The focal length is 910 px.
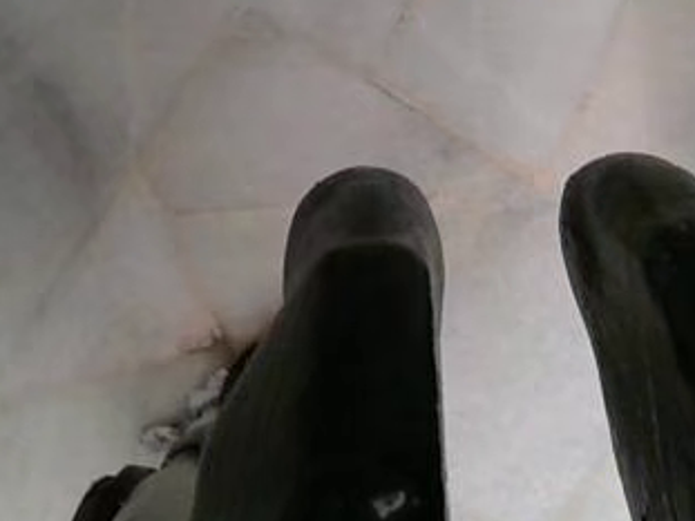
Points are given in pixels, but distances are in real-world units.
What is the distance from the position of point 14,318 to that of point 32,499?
0.127m

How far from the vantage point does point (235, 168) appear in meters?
0.652

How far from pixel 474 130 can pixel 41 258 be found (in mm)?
325

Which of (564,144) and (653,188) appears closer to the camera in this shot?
(653,188)

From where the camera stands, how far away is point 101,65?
2.118ft

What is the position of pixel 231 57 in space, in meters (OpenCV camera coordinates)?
(-0.084, -0.149, 0.648)

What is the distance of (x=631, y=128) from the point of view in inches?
26.12

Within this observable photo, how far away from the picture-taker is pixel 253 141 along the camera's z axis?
0.652 metres

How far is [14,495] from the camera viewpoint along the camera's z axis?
65.6 centimetres

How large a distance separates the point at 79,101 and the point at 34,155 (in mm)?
49

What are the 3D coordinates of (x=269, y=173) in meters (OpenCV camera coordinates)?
(-0.056, -0.064, 0.653)

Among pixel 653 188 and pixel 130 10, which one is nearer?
pixel 653 188

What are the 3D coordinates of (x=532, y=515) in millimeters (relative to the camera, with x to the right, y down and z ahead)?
(136, 184, 668)

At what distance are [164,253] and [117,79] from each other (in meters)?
0.130

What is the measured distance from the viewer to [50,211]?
0.648 metres

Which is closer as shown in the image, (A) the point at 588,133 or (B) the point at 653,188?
(B) the point at 653,188

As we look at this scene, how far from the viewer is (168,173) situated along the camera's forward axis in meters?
0.650

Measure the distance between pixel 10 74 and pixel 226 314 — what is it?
0.231m

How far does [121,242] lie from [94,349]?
7.8cm

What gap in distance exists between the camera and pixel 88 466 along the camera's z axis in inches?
25.87

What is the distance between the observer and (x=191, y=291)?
654 millimetres
